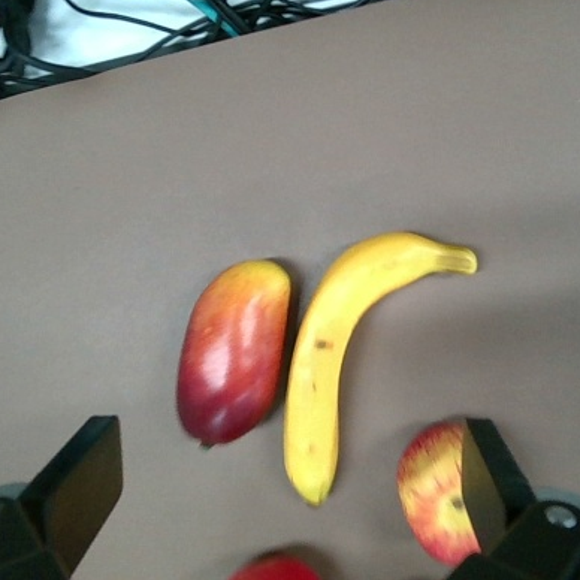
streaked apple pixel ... x=441, y=494
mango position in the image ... x=235, y=349
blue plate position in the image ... not visible
